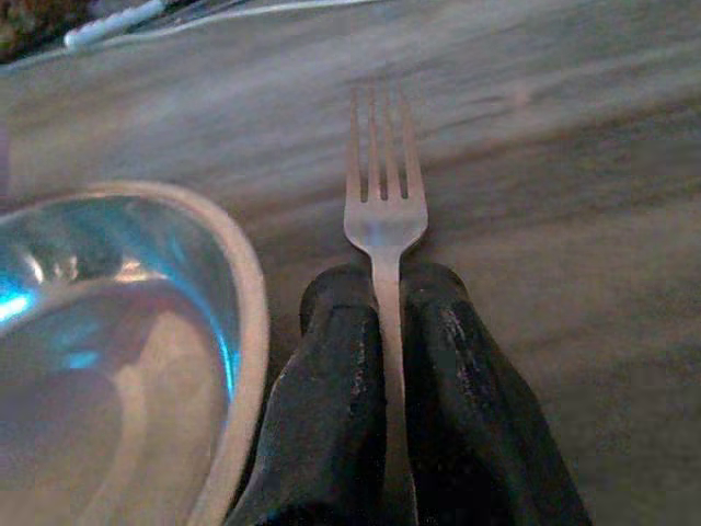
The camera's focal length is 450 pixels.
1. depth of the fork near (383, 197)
Approx. 14cm.
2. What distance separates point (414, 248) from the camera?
Approx. 12cm.
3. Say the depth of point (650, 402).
Approx. 8cm.
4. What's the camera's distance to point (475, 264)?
Approx. 11cm.
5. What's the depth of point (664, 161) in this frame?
Approx. 12cm.
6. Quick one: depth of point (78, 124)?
Approx. 24cm.
